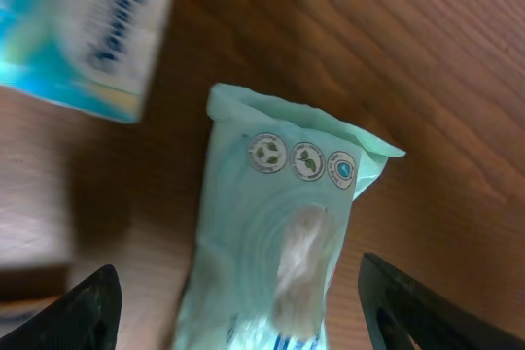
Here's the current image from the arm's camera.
the teal packet near (295, 160) along-axis distance ahead of gripper	31 millimeters
sideways alignment to the teal packet near (295, 160)	Right by 22 millimeters
the teal packet near (295, 160) vertical misalignment, end effector frame	Up by 29 millimeters
